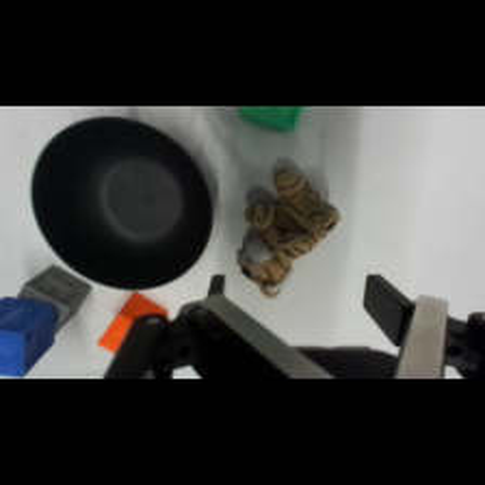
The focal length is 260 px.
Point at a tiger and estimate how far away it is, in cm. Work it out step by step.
Location: (284, 228)
Edges: (242, 270), (313, 188)
Span in pixels = √((313 − 242)² + (270 − 188)²) = 108 px
Physical span ≈ 11.9 cm
Distance from the camera = focal length × physical span ÷ span in pixels = 260 × 11.9 ÷ 108 = 28.6 cm
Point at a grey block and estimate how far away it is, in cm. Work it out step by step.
Location: (57, 291)
Edges: (38, 276), (74, 310)
Span in pixels = √((74 − 38)² + (310 − 276)²) = 50 px
Physical span ≈ 6.2 cm
Distance from the camera = focal length × physical span ÷ span in pixels = 260 × 6.2 ÷ 50 = 32.2 cm
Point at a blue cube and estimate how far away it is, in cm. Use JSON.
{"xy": [22, 330], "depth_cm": 25.9}
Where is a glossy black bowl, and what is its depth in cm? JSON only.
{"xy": [122, 202], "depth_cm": 31.0}
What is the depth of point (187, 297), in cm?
35.8
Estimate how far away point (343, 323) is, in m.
0.38
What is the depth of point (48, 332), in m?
0.29
